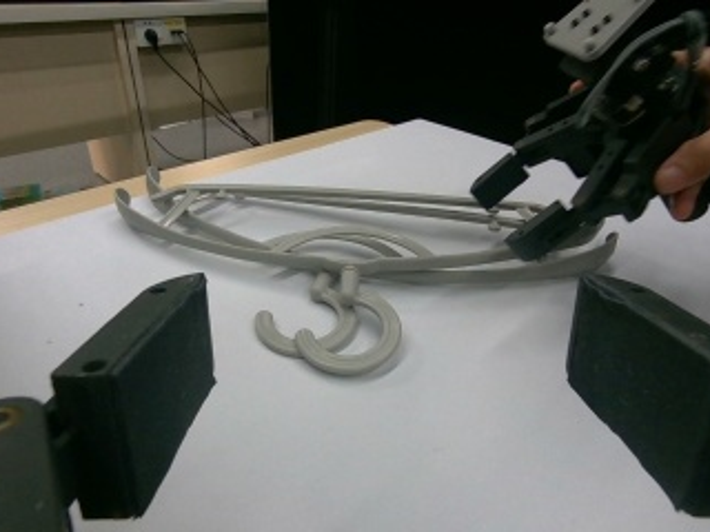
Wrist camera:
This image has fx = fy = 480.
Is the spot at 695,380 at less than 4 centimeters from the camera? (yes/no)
no
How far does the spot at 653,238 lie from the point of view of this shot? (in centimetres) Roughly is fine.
Its depth is about 43 centimeters.
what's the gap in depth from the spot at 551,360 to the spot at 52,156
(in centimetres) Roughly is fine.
The spot at 52,156 sits 182 centimeters further back.
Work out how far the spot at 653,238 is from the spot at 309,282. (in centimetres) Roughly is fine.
It comes to 31 centimeters.
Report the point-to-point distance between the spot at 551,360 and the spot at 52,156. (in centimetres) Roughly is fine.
Just about 240 centimeters.
